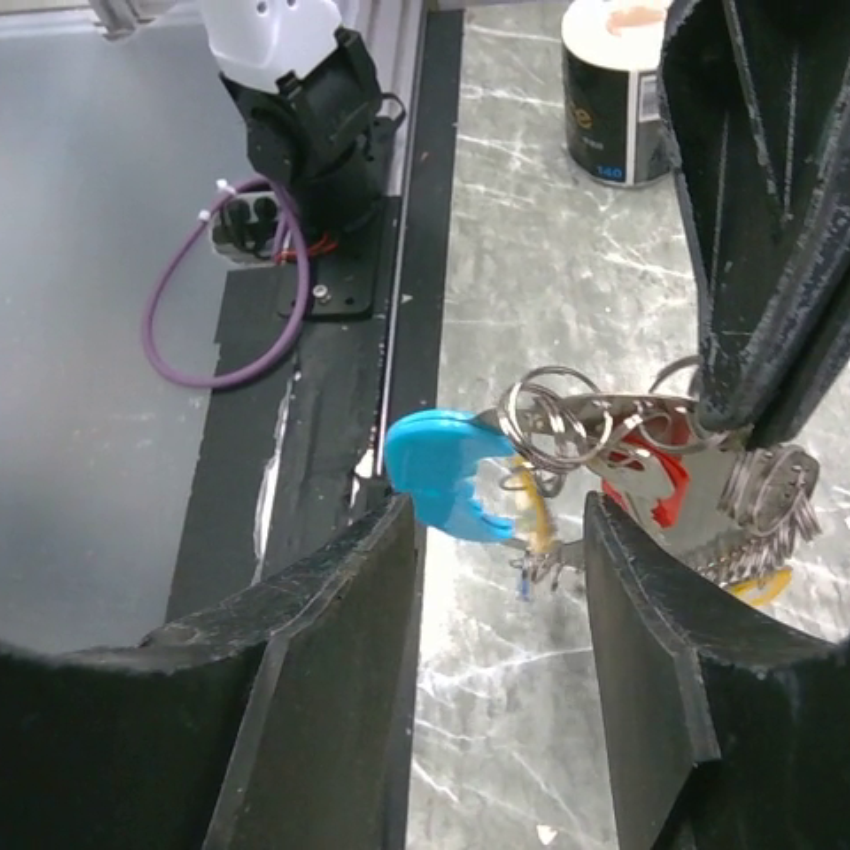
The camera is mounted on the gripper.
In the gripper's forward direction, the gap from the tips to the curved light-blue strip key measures 0.029 metres.
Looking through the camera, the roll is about 0.466 metres away.
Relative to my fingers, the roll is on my right.
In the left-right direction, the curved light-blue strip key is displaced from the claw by 0.017 metres left.
